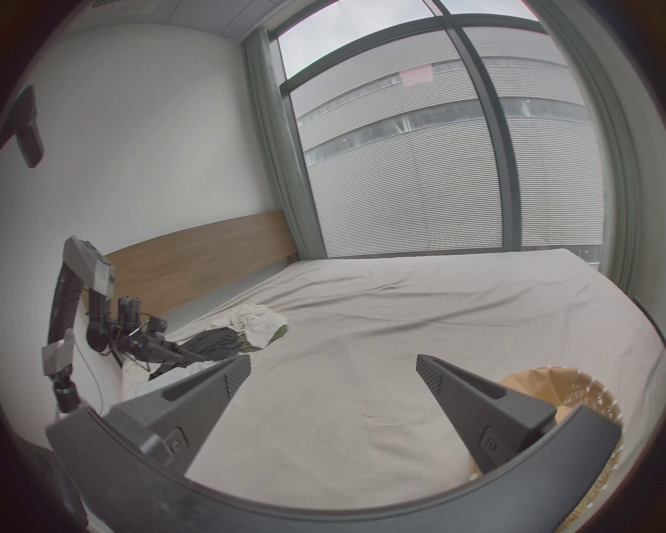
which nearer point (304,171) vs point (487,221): point (487,221)
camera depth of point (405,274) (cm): 83
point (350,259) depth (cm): 145
